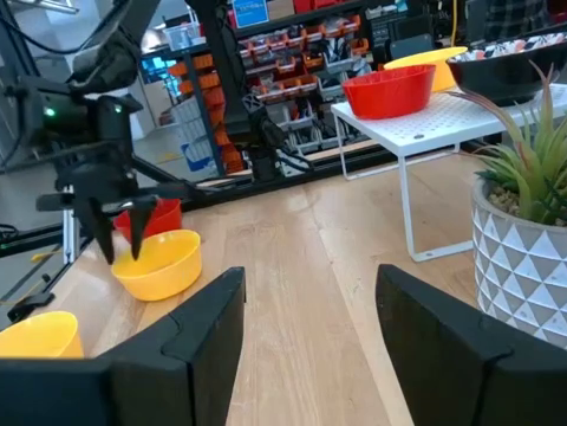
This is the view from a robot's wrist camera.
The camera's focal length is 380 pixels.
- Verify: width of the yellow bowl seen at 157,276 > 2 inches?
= Yes.
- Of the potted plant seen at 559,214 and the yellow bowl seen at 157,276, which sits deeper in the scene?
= yellow bowl
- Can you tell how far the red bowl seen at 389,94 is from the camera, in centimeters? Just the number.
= 46.7
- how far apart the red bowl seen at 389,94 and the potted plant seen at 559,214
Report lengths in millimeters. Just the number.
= 286
